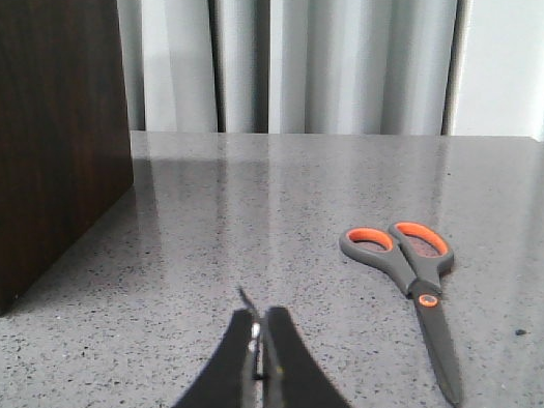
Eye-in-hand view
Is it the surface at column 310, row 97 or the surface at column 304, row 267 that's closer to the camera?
surface at column 304, row 267
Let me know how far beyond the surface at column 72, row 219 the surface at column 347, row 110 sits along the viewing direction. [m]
0.362
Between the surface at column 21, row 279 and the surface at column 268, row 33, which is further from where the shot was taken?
surface at column 268, row 33
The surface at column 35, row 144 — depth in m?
0.326
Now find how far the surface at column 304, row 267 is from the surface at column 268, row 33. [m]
0.456
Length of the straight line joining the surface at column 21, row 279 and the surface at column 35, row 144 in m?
0.086
